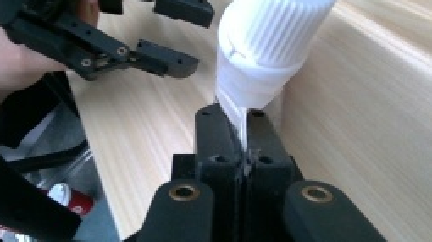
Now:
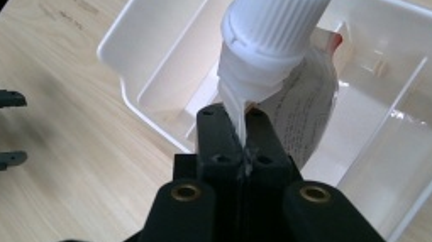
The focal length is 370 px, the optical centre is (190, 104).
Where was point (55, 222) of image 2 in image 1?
[182, 115]
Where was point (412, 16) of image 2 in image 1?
out of view
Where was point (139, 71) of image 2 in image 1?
out of view
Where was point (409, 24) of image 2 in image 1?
out of view
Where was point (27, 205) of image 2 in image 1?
[150, 93]
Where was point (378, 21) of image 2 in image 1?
out of view
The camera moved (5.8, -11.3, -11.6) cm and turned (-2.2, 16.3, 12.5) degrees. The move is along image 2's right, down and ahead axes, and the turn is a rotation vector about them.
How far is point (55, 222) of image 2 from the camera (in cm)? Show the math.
Match in image 1: (182, 115)
Lens distortion: small
With the camera's turn undone = (182, 115) rotated by (2.2, -16.3, -12.5) degrees = (75, 114)
Parallax in y = 114 − 222 = -108 px
Pixels from centre = 114 − 104 = 10 px
Depth = (focal length × move down − pixels from centre × move ahead) ÷ parallax = (370 × (-11.3) − 10 × (-11.6)) ÷ (-108) = (-4181 − (-116)) ÷ (-108) = -4065 ÷ (-108) = 37.6 cm
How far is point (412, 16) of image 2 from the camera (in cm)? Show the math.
Match in image 1: out of view, so can't triangulate
Depth ≈ 19.8 cm
